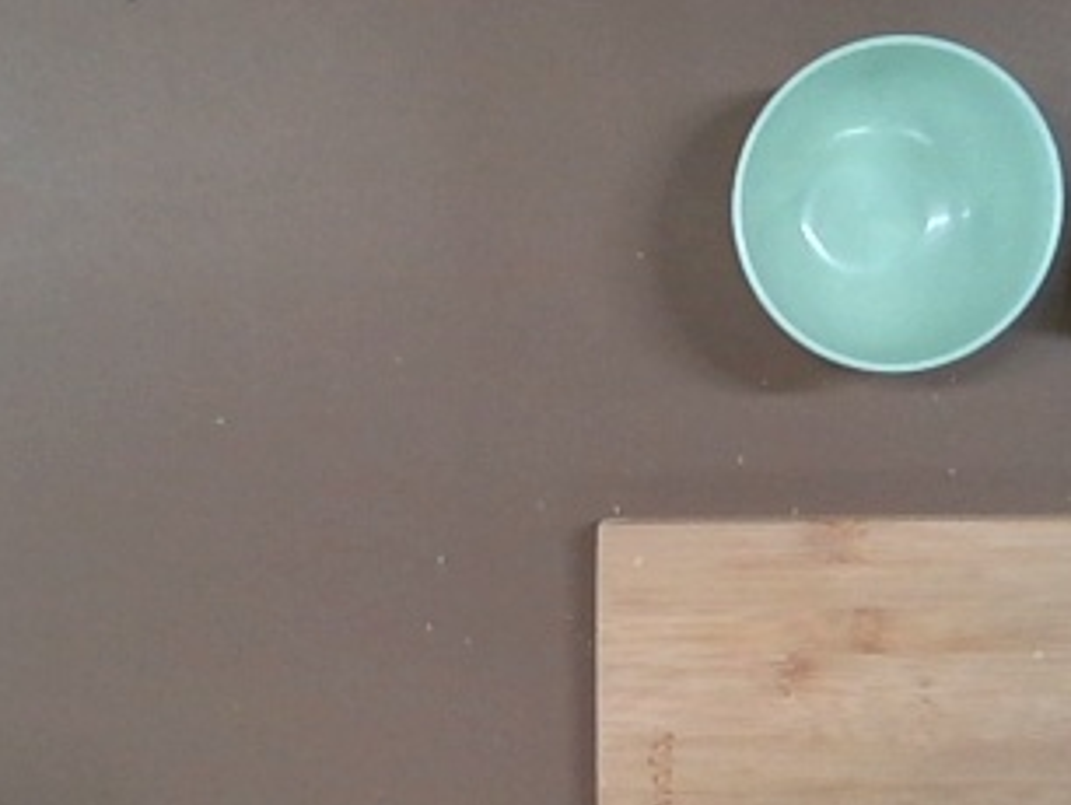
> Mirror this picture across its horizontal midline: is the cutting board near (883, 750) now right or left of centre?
right
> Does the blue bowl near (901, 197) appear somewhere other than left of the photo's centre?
yes
